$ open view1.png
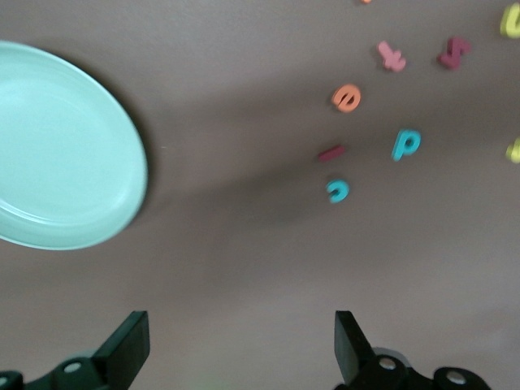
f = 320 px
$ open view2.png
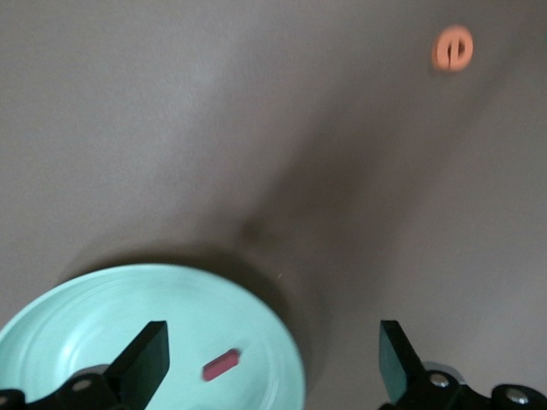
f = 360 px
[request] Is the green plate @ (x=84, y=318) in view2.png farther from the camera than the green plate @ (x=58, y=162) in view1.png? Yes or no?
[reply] no
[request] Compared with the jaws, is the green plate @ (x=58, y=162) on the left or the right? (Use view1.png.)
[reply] left
